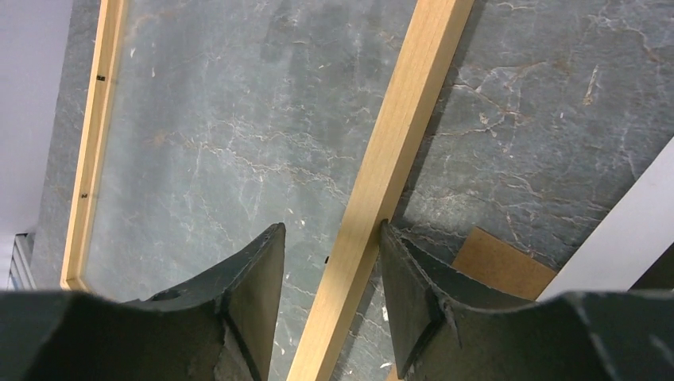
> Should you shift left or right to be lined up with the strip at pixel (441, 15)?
Right
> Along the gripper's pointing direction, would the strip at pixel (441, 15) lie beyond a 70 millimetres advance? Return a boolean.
False
